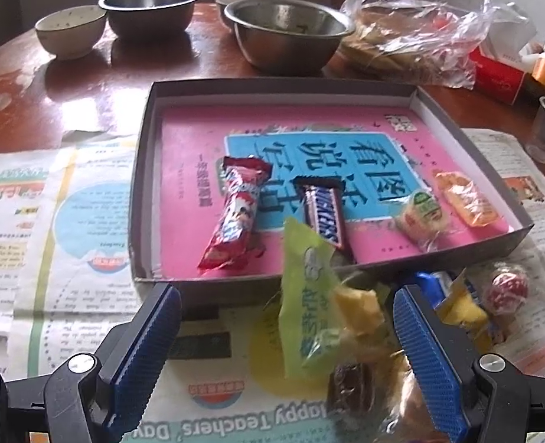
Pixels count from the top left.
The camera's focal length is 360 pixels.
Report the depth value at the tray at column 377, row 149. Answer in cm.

roughly 34 cm

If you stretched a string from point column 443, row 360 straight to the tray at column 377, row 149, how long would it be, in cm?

roughly 29 cm

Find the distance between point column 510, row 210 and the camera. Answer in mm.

roughly 271 mm

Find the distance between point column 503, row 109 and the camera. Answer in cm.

roughly 48 cm

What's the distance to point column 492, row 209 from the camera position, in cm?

roughly 27 cm

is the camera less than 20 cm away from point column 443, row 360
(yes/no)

yes

